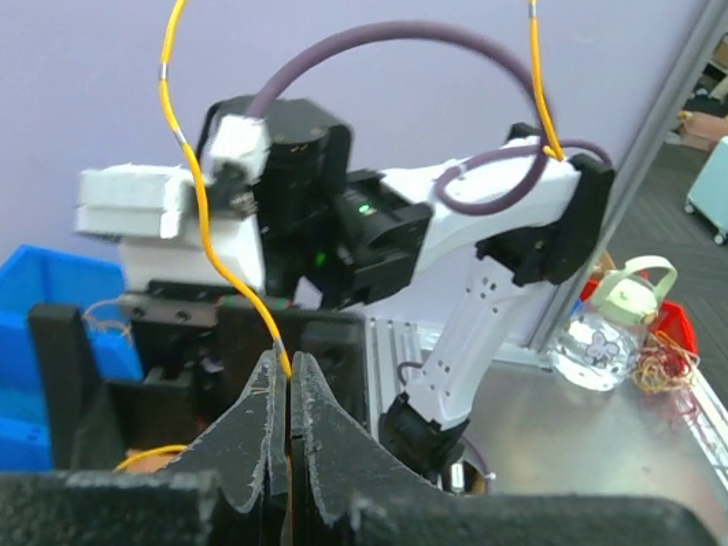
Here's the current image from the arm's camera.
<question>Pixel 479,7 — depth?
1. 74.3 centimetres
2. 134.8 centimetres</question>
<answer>1</answer>
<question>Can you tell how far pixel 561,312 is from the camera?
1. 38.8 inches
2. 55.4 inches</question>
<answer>1</answer>
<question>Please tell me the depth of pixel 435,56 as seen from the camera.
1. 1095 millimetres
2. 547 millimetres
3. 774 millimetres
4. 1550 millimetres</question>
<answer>3</answer>
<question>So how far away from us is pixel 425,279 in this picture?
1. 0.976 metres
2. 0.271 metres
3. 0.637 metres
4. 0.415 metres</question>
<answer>1</answer>
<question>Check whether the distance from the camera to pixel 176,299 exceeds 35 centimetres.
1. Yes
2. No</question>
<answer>2</answer>
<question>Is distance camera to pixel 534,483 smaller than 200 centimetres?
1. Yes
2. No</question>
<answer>1</answer>
